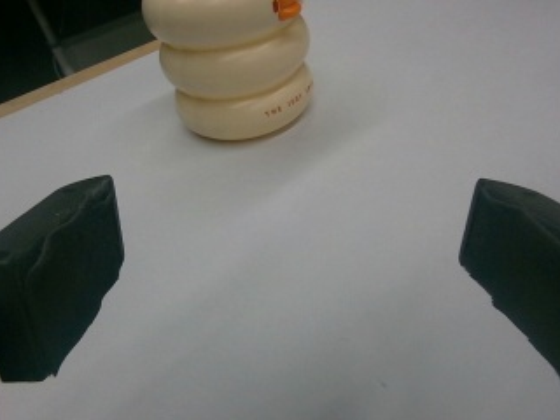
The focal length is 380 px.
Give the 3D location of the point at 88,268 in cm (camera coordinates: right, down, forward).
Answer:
(-4.0, 1.2, 7.8)

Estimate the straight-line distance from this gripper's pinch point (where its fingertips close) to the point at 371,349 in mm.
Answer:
72

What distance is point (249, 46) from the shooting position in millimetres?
222

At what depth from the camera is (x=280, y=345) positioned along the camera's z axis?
15.6 centimetres

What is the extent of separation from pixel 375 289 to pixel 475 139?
0.419 feet

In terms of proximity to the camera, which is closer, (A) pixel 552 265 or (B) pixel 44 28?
(A) pixel 552 265

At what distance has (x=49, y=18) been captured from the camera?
1400 millimetres

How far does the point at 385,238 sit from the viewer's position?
0.619ft

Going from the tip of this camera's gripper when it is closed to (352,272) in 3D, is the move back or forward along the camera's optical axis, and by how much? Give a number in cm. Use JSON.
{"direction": "forward", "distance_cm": 6.5}

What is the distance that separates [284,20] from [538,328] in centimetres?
20.0

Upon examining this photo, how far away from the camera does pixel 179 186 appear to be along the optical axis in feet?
0.79

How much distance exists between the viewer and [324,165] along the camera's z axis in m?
0.24

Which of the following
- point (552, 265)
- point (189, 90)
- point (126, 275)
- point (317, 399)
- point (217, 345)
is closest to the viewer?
point (552, 265)

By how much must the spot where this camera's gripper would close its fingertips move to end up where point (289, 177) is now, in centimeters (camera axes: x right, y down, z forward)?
(0.0, -2.2, 12.0)

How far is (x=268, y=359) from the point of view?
0.15 m

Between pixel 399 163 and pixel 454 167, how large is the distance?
0.03m

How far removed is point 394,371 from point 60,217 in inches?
4.94

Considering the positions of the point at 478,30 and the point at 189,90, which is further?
the point at 478,30

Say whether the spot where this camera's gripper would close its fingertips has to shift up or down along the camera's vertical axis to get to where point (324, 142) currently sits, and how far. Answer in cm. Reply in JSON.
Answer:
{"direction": "up", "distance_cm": 4.7}

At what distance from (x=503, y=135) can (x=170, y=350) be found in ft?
0.73

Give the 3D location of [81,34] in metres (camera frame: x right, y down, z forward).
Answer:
(-0.829, -0.734, 1.540)

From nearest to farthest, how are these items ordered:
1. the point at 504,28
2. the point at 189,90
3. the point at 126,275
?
the point at 126,275, the point at 189,90, the point at 504,28

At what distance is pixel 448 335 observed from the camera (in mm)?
150

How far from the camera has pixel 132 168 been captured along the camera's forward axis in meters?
0.26

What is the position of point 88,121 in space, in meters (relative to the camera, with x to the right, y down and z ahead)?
(-0.168, -0.077, 0.324)

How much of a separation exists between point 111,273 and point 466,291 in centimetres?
14.2

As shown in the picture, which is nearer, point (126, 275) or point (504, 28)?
point (126, 275)
